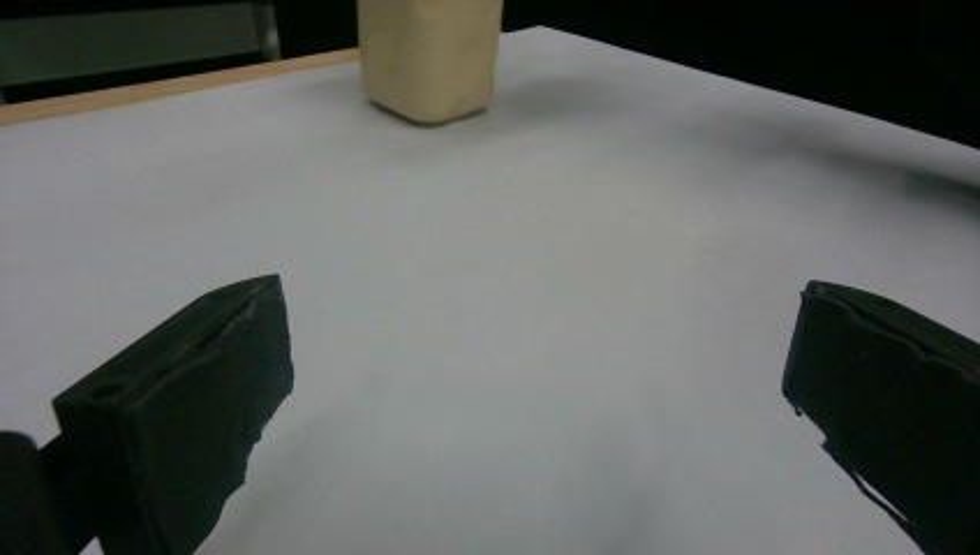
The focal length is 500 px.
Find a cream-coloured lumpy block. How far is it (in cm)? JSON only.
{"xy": [431, 40], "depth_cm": 32.9}
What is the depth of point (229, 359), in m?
0.07
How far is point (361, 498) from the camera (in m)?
0.15
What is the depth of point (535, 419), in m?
0.18
